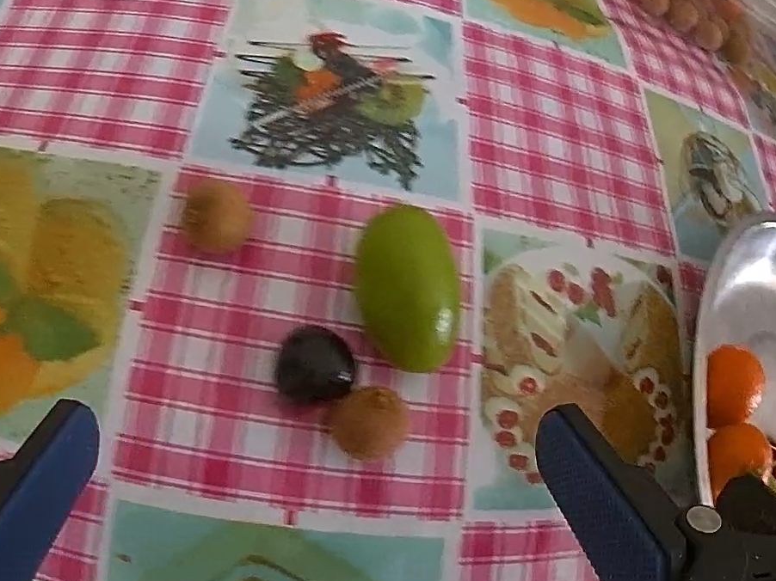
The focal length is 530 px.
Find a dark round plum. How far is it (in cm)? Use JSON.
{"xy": [314, 363], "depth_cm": 16.0}
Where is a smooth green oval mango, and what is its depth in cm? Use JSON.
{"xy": [406, 284], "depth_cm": 16.4}
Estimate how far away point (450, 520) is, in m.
0.16
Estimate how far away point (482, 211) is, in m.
0.21
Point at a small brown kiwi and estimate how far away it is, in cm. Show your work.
Position in the image: (217, 216)
Edge pixels: (210, 256), (224, 180)
Size in the image = √((224 - 210)² + (256 - 180)²) = 77 px
Actual size ≈ 2.6 cm
Depth = focal length × actual size / size in the image = 530 × 2.6 / 77 = 17.9 cm
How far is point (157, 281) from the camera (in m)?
0.18
